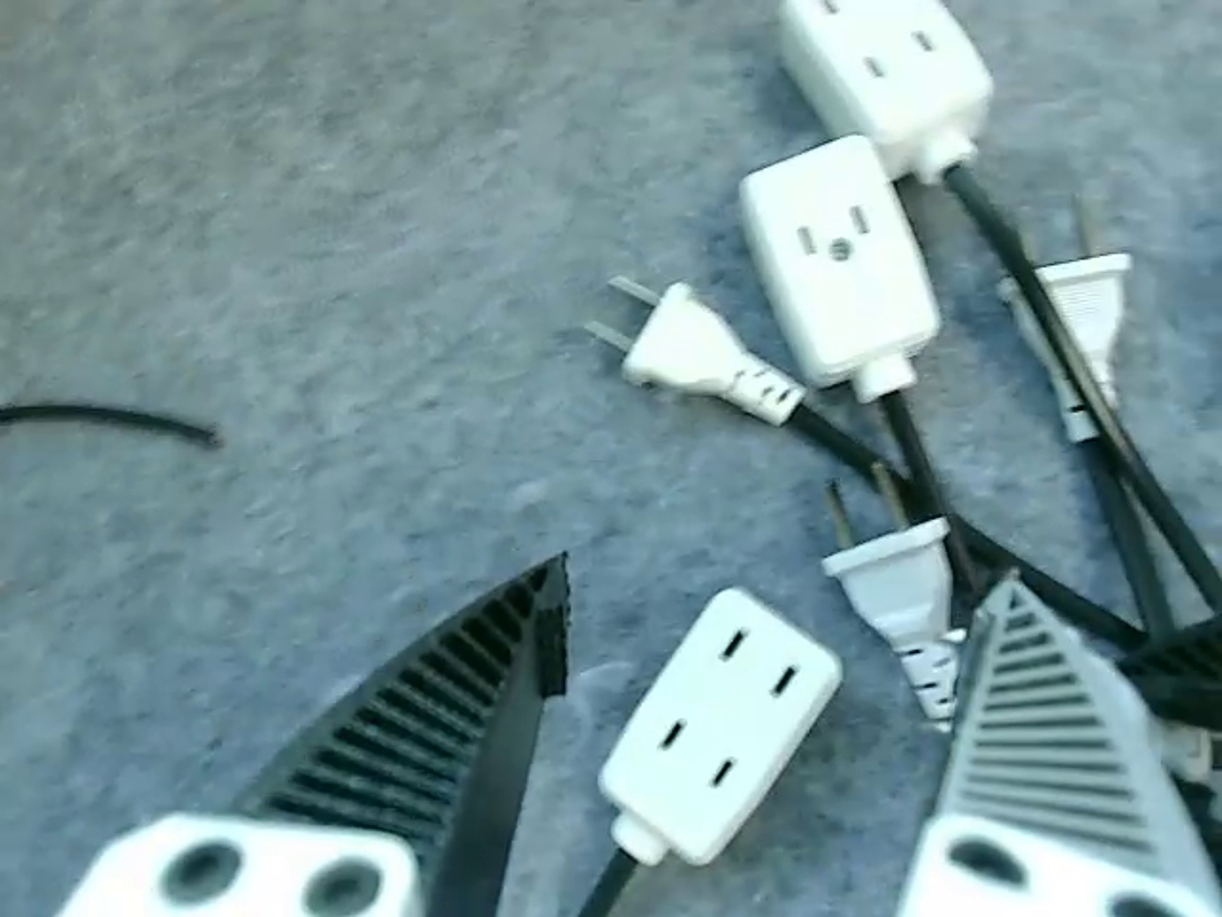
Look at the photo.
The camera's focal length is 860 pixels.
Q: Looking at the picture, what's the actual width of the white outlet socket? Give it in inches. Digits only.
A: 1.1
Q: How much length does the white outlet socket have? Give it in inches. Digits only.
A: 2.3
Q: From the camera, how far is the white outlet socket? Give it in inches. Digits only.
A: 6.6
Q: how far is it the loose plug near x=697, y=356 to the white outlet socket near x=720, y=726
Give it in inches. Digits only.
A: 3.2
